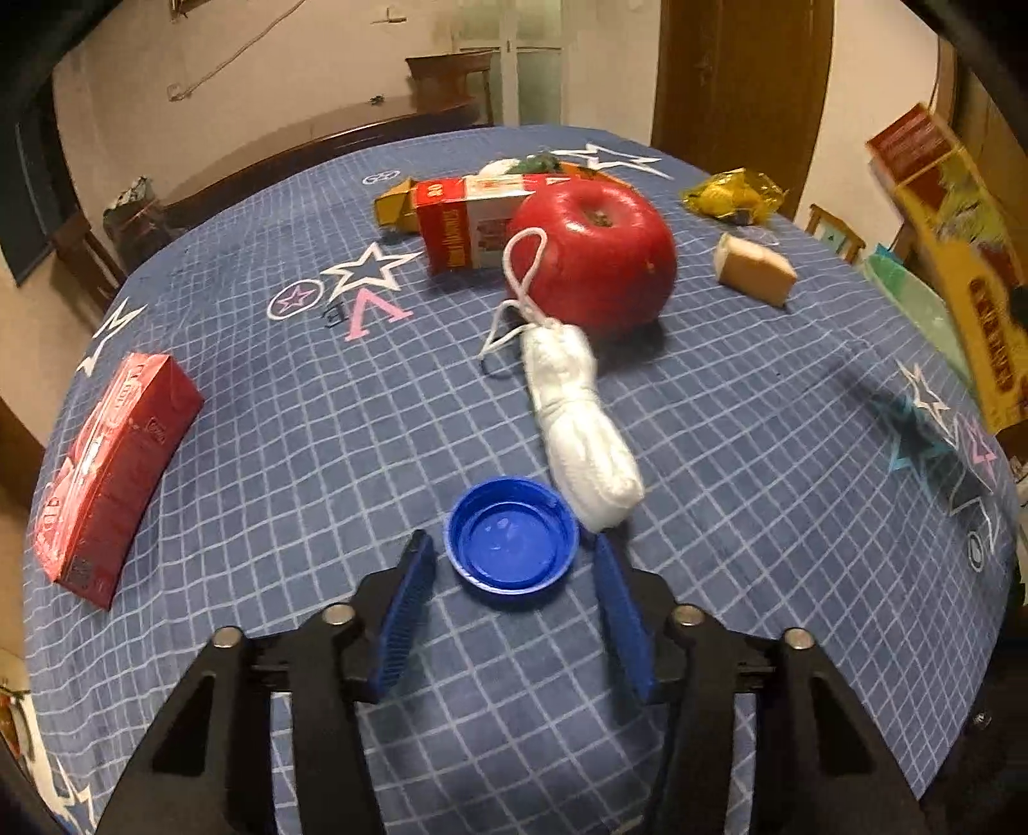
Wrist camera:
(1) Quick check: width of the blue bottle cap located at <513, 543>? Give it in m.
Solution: 0.041 meters.
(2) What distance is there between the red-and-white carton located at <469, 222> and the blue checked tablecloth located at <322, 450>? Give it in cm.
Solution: 13.8 centimeters.
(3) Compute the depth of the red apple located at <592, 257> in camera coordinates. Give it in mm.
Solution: 145 millimeters.
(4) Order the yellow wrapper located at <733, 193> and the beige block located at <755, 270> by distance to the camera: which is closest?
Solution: The beige block.
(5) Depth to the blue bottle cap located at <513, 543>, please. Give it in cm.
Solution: 12.3 centimeters.
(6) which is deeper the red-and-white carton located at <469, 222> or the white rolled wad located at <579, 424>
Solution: The red-and-white carton.
